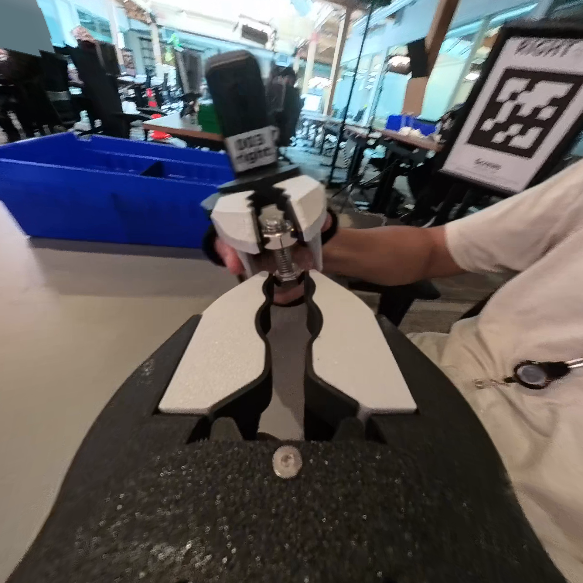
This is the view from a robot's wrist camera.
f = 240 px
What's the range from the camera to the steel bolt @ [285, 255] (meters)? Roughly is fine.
0.12 m
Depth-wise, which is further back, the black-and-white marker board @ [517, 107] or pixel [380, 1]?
pixel [380, 1]
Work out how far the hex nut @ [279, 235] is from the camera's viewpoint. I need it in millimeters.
115 mm
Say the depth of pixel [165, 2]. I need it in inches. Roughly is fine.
185 in
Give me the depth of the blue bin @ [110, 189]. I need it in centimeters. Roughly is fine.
30 cm
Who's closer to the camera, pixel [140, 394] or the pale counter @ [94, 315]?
pixel [140, 394]
